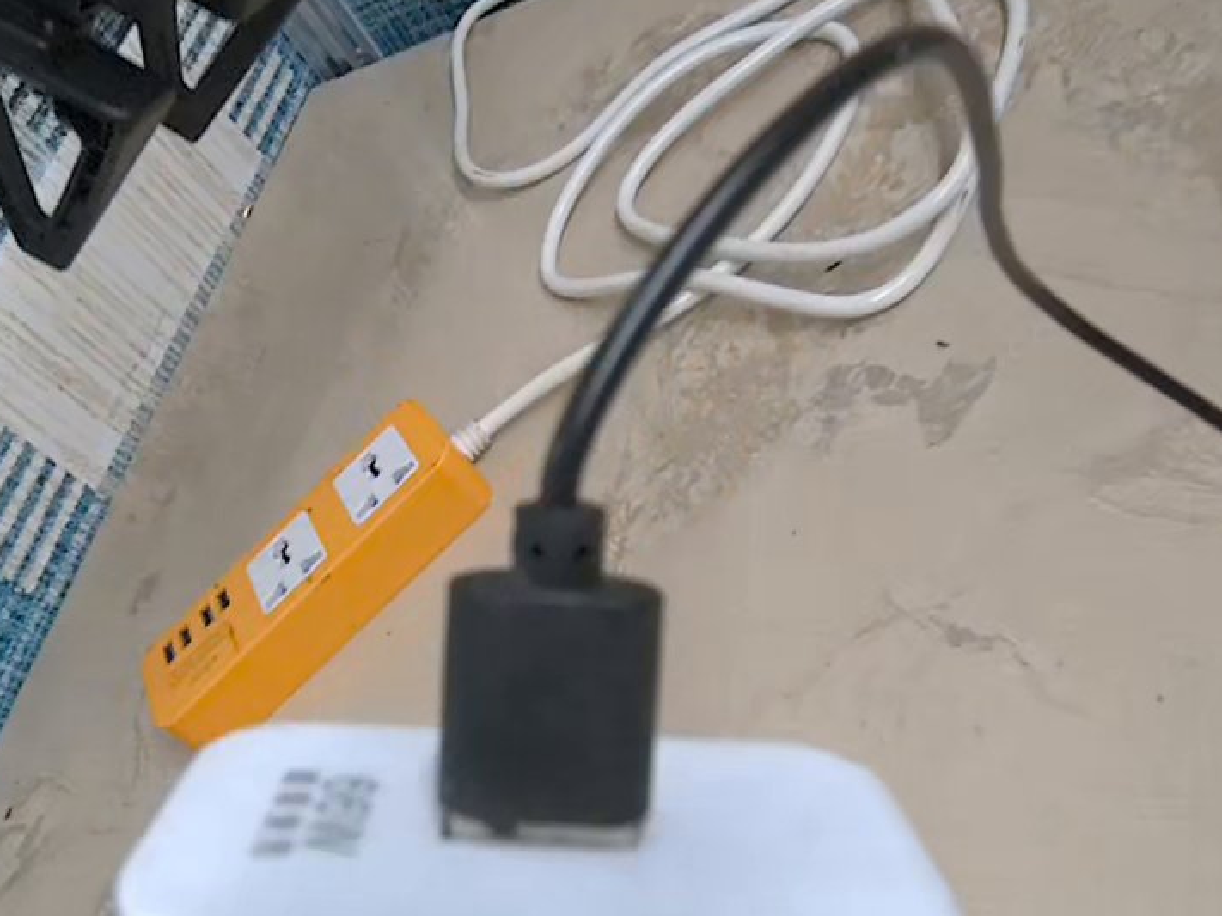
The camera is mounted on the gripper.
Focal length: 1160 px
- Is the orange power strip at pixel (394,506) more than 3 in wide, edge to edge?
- no
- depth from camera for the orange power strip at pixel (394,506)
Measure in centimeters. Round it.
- approx. 45 cm
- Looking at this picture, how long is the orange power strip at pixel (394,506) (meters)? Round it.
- approx. 0.16 m
